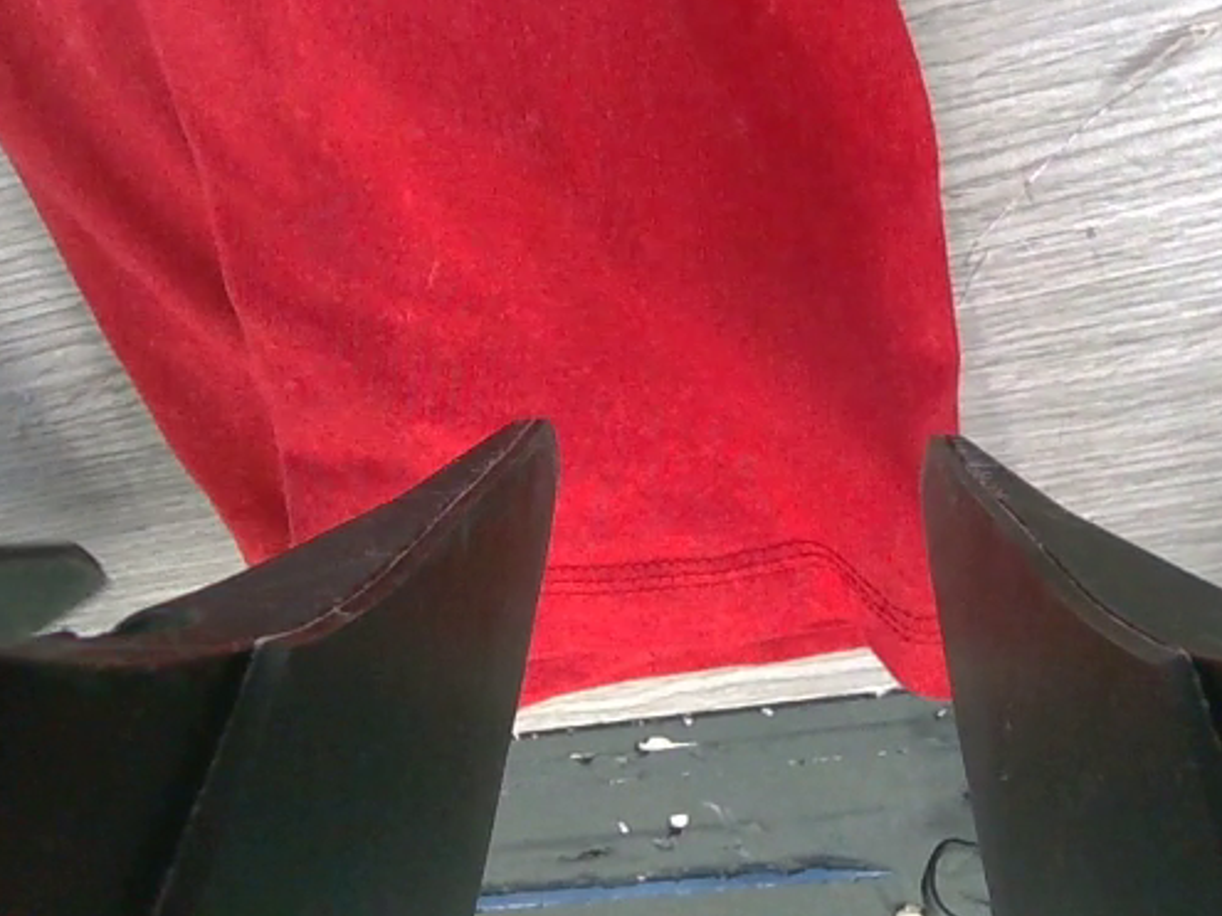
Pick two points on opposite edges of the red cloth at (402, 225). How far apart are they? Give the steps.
Real size ≈ 20.5 cm
Opposite edges: (48, 225), (941, 225)
Size in the image = 941 - 48 = 893 px
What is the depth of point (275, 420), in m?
0.227
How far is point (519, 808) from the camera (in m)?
0.284
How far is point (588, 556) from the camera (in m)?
0.234
